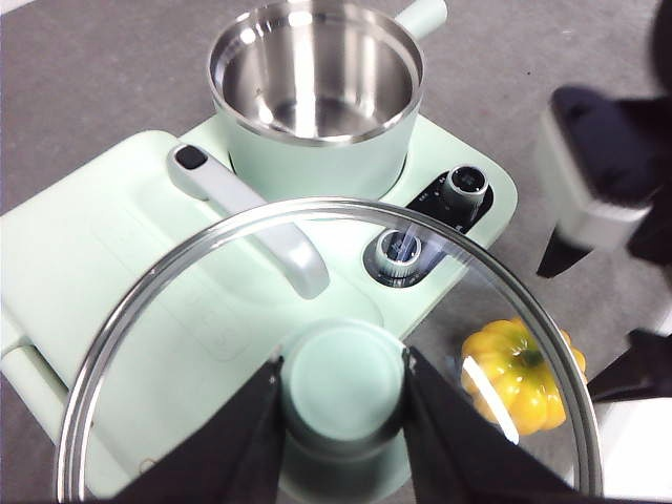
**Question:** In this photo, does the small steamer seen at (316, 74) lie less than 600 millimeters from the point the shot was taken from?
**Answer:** Yep

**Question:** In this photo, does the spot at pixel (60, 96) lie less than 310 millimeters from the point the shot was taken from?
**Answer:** Nope

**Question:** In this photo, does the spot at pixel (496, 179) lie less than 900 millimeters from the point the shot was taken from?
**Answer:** Yep

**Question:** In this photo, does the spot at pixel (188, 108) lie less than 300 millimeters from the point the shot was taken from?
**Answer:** Nope

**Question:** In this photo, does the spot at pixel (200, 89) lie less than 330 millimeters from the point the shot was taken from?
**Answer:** Nope

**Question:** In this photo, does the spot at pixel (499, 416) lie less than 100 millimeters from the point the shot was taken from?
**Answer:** Nope

